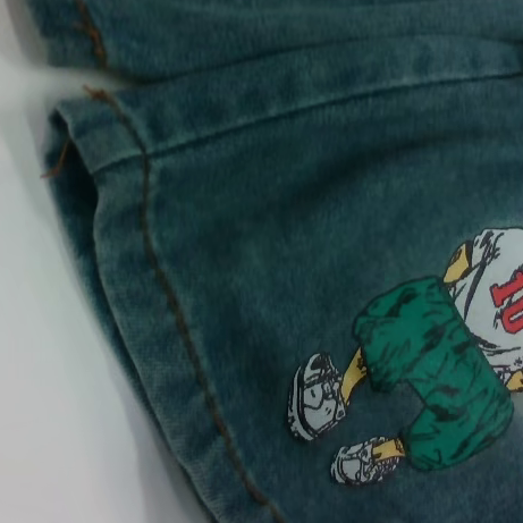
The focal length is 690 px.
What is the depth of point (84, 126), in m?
0.170
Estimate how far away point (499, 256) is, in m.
0.246
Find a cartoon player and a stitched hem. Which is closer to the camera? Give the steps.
Cartoon player: at (453, 354), depth ≈ 21.4 cm
Stitched hem: at (148, 263), depth ≈ 17.8 cm
Depths: 17.8 < 21.4
Answer: stitched hem
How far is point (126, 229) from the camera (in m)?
0.176
